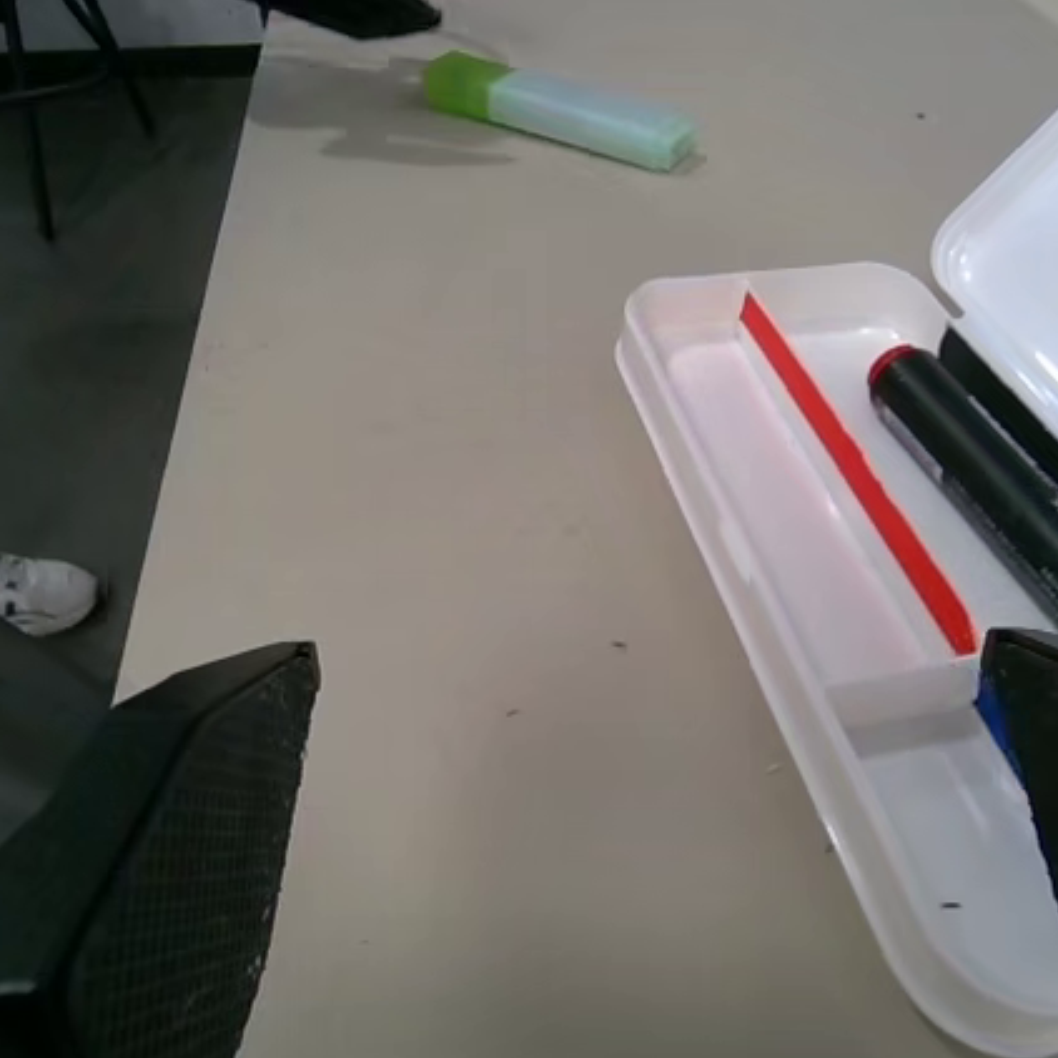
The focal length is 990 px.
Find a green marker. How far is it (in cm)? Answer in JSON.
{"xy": [648, 136], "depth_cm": 35.5}
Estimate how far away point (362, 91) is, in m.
0.412
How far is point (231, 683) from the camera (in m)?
0.082
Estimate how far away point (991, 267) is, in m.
0.262
